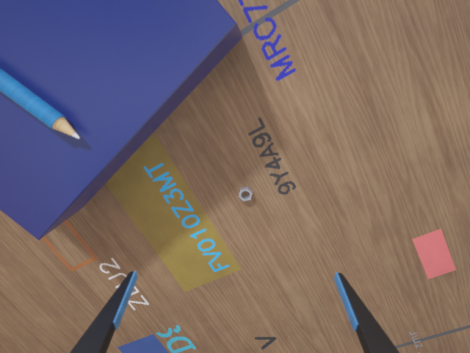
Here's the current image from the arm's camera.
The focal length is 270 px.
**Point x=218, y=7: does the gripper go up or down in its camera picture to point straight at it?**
up

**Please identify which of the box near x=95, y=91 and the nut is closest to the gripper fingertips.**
the nut

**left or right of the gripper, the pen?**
left

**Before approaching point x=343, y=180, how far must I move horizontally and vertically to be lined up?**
right 0.08 m, up 0.01 m

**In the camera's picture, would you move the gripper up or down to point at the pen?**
up

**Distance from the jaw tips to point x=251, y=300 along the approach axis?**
approximately 0.07 m

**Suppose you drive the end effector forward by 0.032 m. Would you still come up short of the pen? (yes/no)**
yes

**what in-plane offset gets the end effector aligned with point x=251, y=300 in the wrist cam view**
right 0.01 m, down 0.11 m

